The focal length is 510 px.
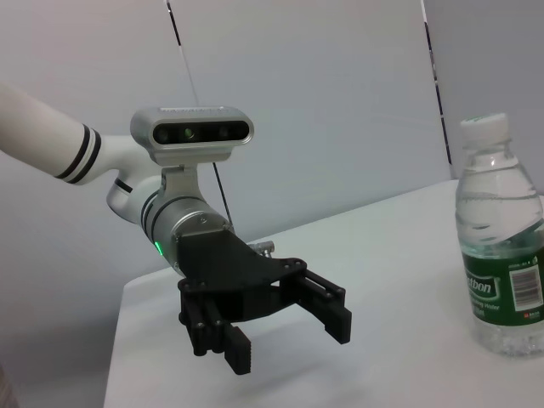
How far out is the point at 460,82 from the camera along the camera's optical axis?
0.818 metres

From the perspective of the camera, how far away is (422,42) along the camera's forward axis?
859mm

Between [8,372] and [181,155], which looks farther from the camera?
[8,372]

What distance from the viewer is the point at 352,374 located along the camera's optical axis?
415mm

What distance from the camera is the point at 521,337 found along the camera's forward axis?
0.373m

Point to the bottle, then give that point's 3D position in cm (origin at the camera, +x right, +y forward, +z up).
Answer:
(504, 246), at (15.6, 35.8, -2.8)

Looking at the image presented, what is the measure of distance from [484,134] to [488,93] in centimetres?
45.9

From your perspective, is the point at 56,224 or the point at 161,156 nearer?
the point at 161,156

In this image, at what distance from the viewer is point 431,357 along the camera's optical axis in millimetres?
412

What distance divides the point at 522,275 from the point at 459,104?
539 millimetres

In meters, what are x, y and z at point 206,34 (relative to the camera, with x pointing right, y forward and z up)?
(-0.109, 0.801, 0.265)

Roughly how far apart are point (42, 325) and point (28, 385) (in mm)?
105

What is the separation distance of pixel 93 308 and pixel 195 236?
51.3 centimetres

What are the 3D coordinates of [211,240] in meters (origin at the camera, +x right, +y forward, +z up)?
(-0.050, 0.389, -0.026)

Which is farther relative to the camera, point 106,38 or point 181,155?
point 106,38

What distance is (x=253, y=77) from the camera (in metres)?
0.826

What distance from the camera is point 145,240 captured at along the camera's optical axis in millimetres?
825

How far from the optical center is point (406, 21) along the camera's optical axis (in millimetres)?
848
